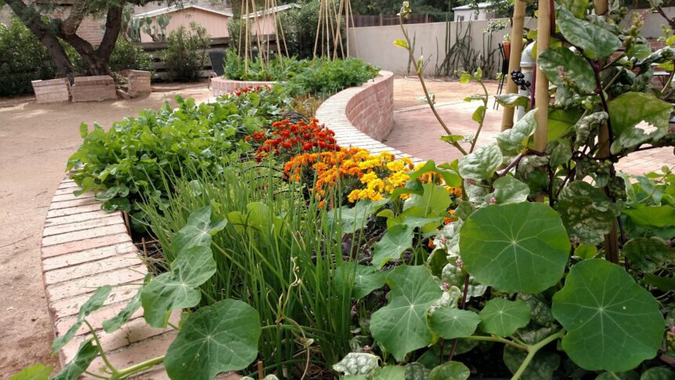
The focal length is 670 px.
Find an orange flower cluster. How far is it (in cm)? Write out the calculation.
Pixel: (351, 173)
Opposite edges: (283, 168), (409, 176)
Span in the image = sqrt((409 - 283)^2 + (176 - 168)^2) = 126 px
Physical span: about 45.0 cm
Depth = focal length * physical span / span in the image = 670 * 45.0 / 126 = 239.3 cm
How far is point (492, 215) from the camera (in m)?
1.383
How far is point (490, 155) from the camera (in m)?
1.464
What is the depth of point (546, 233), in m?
1.376
